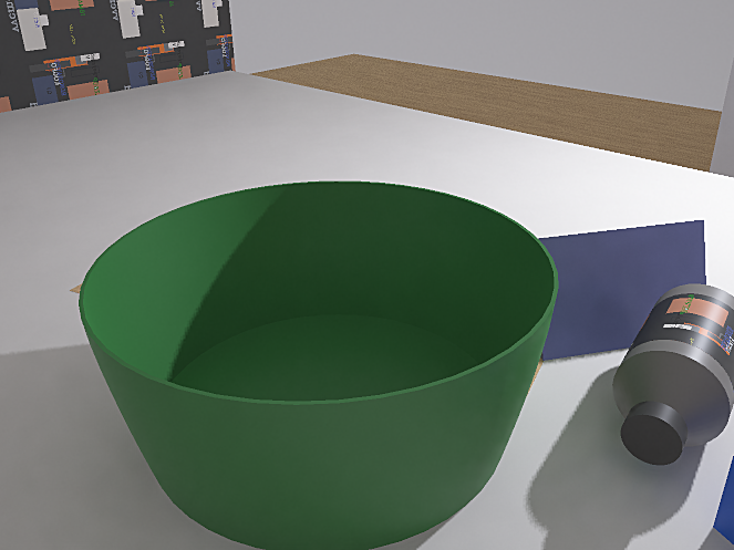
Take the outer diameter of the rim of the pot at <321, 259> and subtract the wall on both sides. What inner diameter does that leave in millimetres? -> About 248 mm.
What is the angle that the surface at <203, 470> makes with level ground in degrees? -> About 79°.
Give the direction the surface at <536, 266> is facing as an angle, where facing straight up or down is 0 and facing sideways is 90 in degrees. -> About 84°.
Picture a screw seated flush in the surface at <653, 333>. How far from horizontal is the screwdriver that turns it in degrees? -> About 55°.
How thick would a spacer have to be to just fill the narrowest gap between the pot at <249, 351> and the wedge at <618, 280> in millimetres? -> About 33 mm.
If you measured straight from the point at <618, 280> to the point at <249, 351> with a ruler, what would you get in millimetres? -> About 259 mm.
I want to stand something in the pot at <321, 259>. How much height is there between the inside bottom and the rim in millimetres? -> About 100 mm.
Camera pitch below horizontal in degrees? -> About 28°.
